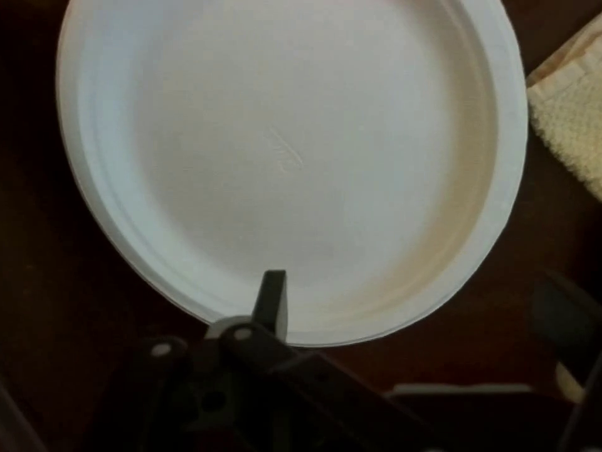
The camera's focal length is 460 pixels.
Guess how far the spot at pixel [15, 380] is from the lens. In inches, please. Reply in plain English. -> The z-distance from the camera to the spot at pixel [15, 380] is 9.8 in.
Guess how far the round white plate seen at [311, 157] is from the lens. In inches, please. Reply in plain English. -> The z-distance from the camera to the round white plate seen at [311, 157] is 10.4 in.
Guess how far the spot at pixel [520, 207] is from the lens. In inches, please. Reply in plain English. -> The z-distance from the camera to the spot at pixel [520, 207] is 10.1 in.
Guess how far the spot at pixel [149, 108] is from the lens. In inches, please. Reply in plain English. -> The z-distance from the camera to the spot at pixel [149, 108] is 10.8 in.
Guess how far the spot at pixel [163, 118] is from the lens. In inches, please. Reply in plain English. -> The z-distance from the camera to the spot at pixel [163, 118] is 10.8 in.
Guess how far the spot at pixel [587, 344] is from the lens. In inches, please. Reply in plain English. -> The z-distance from the camera to the spot at pixel [587, 344] is 4.9 in.
